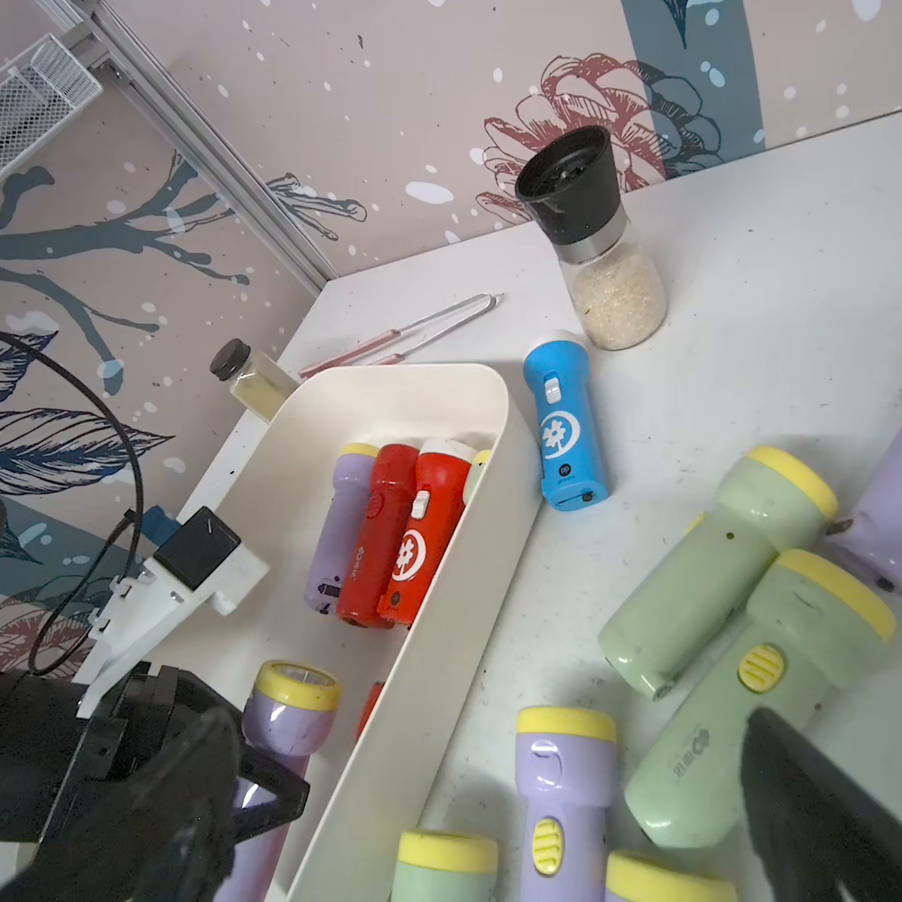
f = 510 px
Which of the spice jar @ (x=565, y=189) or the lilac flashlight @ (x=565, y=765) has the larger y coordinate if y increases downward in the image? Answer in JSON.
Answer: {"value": "the lilac flashlight"}
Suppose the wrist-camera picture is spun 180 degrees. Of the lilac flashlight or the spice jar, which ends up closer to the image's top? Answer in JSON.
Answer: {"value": "the lilac flashlight"}
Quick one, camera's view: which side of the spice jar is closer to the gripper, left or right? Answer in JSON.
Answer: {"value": "left"}
